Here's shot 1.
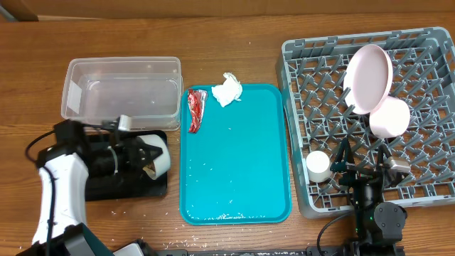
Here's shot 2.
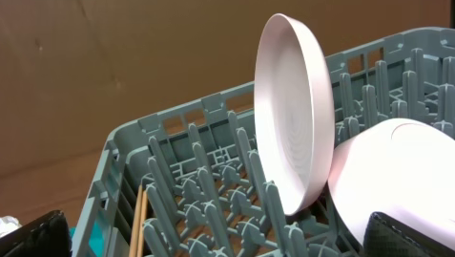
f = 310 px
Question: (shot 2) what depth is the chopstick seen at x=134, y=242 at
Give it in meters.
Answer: 0.332

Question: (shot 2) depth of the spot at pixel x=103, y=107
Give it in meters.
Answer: 0.595

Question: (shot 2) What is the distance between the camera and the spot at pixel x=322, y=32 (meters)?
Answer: 0.579

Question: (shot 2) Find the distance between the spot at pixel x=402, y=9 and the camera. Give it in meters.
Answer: 0.576

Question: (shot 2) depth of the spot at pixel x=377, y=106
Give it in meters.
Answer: 0.454

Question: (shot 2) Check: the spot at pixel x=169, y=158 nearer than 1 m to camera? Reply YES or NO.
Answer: YES

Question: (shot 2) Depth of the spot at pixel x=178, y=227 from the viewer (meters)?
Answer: 0.360

